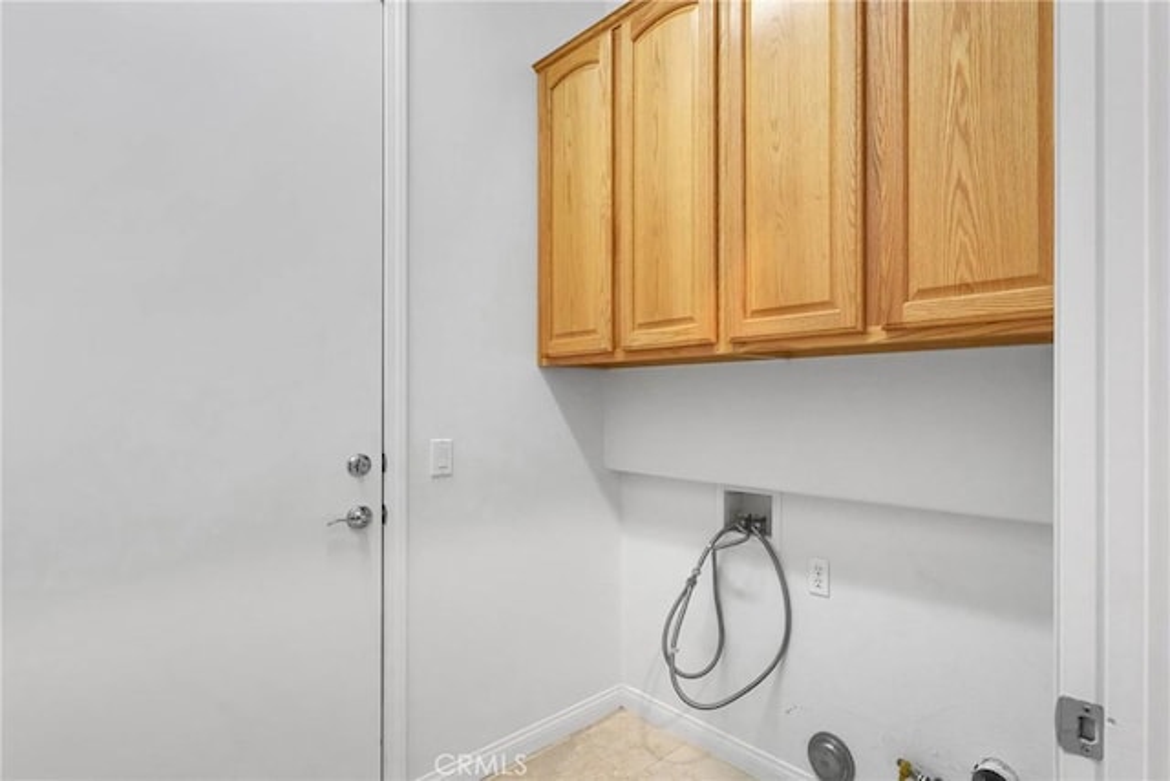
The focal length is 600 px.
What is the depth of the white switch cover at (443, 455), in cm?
179.3
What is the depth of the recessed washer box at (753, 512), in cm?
195.3
